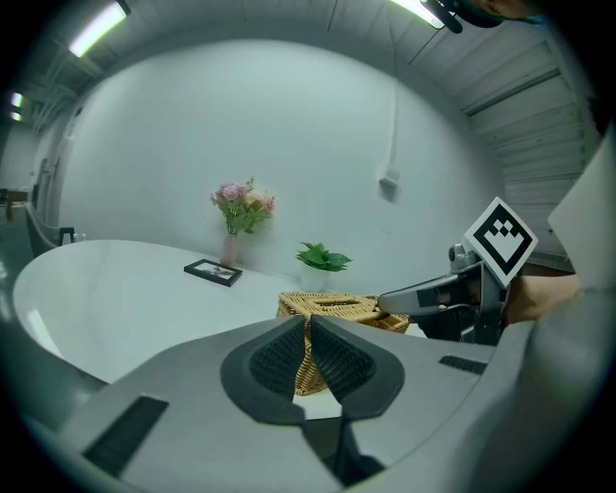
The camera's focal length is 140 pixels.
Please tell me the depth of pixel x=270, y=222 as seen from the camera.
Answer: Maybe 61.0 centimeters.
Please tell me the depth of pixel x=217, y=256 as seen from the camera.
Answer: Maybe 58.8 centimeters.
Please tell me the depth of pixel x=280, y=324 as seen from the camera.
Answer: Maybe 9.1 centimeters.
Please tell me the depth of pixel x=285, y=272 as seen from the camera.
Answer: Maybe 64.4 centimeters.
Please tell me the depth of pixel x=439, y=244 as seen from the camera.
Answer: Maybe 78.8 centimeters.
